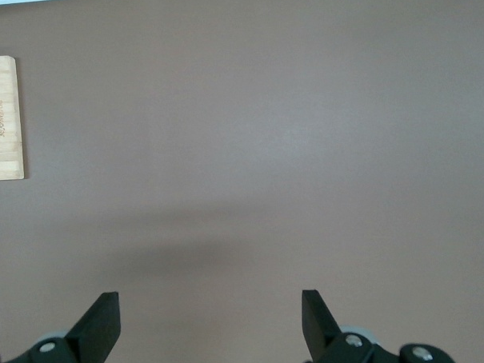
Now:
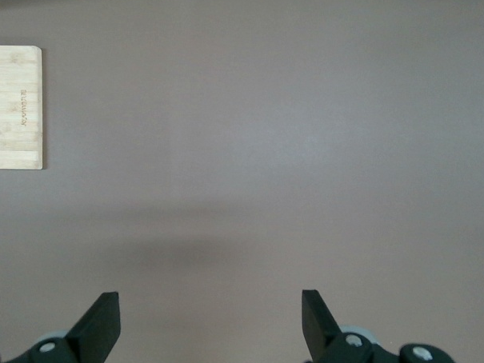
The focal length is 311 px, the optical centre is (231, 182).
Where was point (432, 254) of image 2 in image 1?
[421, 240]
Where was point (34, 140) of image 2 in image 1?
[14, 150]
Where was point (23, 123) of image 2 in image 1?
[1, 134]
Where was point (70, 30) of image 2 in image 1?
[43, 38]
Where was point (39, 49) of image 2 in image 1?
[13, 59]
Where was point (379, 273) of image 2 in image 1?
[369, 263]
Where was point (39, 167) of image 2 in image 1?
[21, 177]
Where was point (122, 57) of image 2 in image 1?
[95, 62]
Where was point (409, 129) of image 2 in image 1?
[389, 115]
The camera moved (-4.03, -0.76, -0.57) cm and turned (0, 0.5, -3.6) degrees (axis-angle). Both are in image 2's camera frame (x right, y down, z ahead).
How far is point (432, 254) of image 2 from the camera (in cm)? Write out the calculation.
In image 1: (421, 240)
Lens distortion: small
With the camera's turn undone = (421, 240) rotated by (0, -0.5, 3.6) degrees = (413, 251)
Shift in x = 413 − 432 = -19 px
Pixels from centre = 413 − 231 = 182 px
Depth = (focal length × move right − pixels from centre × move ahead) ÷ shift = (311 × (-4.03) − 182 × (-0.57)) ÷ (-19) = (-1253.33 − (-103.74)) ÷ (-19) = -1149.59 ÷ (-19) = 60.5 cm
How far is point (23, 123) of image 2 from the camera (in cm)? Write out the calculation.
In image 1: (1, 134)
Lens distortion: small
With the camera's turn undone = (1, 134) rotated by (0, -0.5, 3.6) degrees = (0, 119)
Shift in x = 0 − 23 = -23 px
Pixels from centre = 0 − 231 = -231 px
Depth = (focal length × move right − pixels from centre × move ahead) ÷ shift = (311 × (-4.03) − (-231) × (-0.57)) ÷ (-23) = (-1253.33 − 131.67) ÷ (-23) = -1385 ÷ (-23) = 60.2 cm
